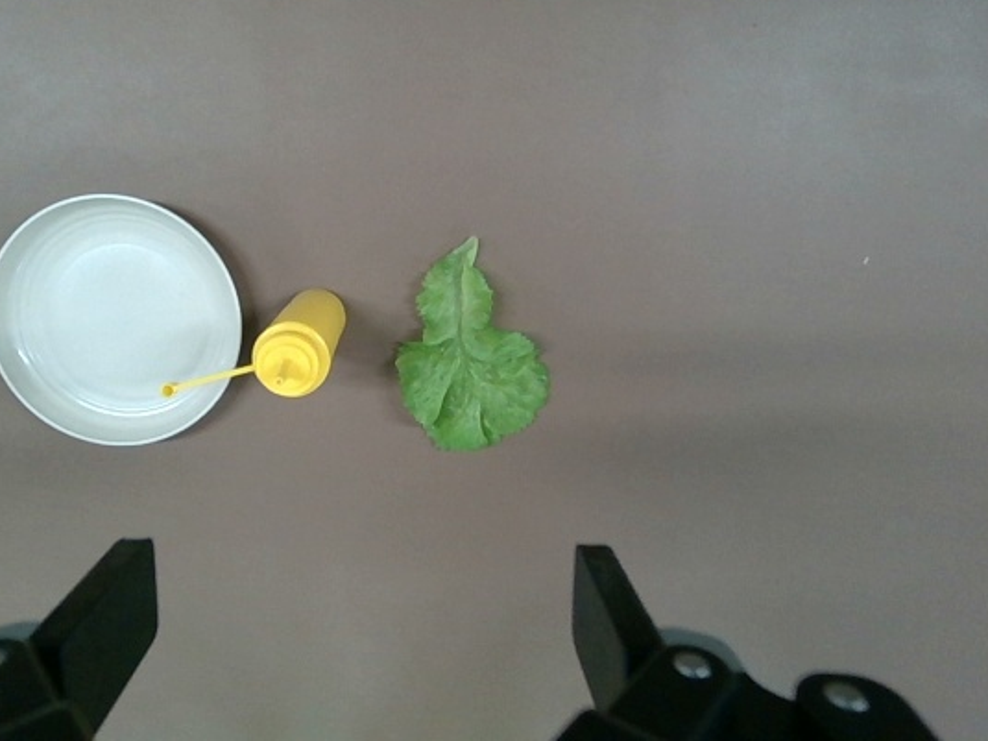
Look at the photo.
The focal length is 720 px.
how far sideways is the yellow squeeze bottle from the tool tip
Answer: 5.9 cm to the left
Left or right of the gripper: the lettuce leaf?
Answer: right
What depth would a depth sensor at the camera report for the yellow squeeze bottle?
Answer: 42.7 cm
How much does the wrist need to advance for the fingertips to be even with the lettuce leaf?
Answer: 39.9 cm
